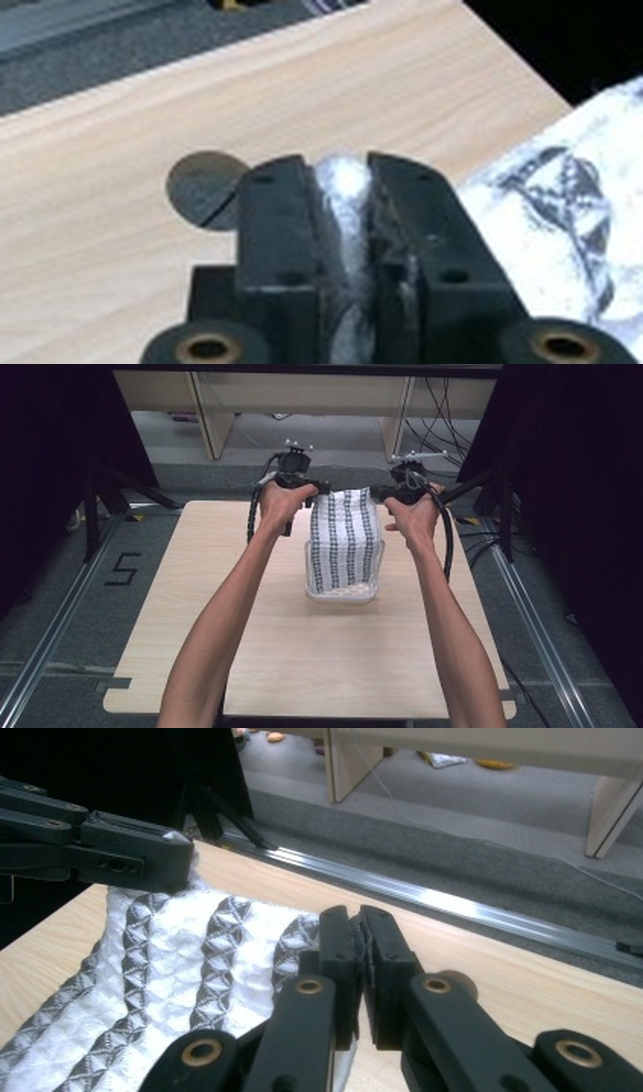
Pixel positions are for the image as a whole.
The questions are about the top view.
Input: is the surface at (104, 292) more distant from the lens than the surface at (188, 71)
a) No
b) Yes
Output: a) No
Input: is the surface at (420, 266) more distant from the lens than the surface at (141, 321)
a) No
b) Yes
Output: a) No
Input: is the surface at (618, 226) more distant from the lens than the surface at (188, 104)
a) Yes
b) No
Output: b) No
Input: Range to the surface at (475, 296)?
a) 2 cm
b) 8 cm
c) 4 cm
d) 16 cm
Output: b) 8 cm
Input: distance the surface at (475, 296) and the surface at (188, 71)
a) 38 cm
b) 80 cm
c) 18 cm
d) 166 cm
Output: a) 38 cm
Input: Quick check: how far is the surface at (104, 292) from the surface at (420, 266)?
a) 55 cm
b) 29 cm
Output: b) 29 cm
